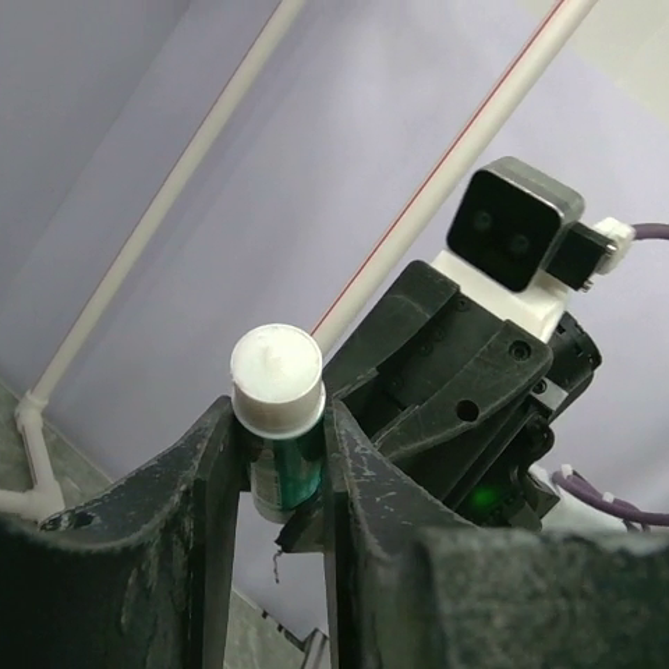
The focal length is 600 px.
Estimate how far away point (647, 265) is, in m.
0.815
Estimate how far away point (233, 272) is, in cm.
87.9
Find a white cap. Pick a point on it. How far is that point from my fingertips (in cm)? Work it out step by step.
Where the fingertips would meet: at (284, 409), depth ~ 14.9 cm
White cap: at (275, 363), depth ~ 12.4 cm
Ahead = object depth - fingertip depth = 12.4 - 14.9 = -2.5 cm
Right of the fingertips ~ -0.1 cm
Down from the fingertips ~ -1.2 cm
Straight-line distance = sqrt(ahead**2 + right**2 + down**2) = sqrt((-2.5)**2 + (-0.1)**2 + (-1.2)**2) = 2.8 cm
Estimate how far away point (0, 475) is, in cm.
75.9
